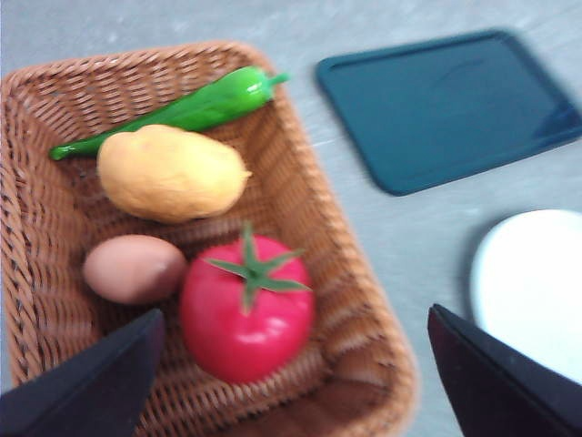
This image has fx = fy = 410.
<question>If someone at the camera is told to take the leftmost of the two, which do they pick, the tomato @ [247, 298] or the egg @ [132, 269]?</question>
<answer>the egg</answer>
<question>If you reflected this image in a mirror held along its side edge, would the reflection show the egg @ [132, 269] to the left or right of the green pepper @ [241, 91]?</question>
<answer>right</answer>
